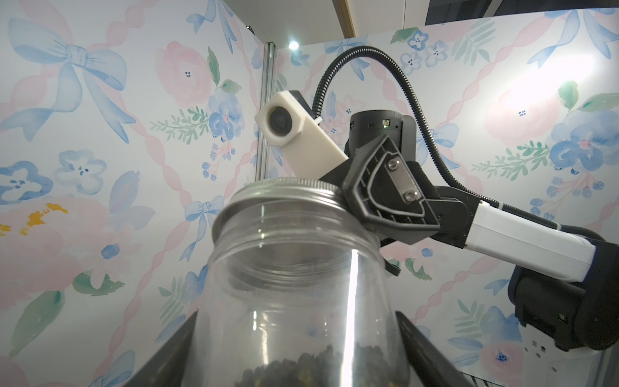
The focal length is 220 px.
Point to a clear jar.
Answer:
(295,284)

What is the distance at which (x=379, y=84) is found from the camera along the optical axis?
2.196ft

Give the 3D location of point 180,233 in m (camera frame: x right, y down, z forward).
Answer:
(-0.331, 0.089, 0.573)

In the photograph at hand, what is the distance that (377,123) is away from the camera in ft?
0.73

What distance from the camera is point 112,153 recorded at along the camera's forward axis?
415mm

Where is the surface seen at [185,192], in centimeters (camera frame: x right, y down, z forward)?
(-31.7, -1.4, 57.5)

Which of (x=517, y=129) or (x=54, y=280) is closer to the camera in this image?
(x=54, y=280)

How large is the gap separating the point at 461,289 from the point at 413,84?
578mm

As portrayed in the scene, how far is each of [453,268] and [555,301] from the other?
374 millimetres

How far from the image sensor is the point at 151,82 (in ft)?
1.53

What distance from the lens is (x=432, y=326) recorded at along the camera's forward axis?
66.6cm

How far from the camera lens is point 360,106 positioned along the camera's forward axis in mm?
694

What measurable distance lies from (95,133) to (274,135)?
16.42 inches

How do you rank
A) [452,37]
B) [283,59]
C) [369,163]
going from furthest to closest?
[283,59] → [452,37] → [369,163]

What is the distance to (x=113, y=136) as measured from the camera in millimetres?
415

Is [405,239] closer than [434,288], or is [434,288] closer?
[405,239]

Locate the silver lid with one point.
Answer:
(284, 193)

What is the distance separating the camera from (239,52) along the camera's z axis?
687mm

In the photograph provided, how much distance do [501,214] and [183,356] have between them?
0.30m
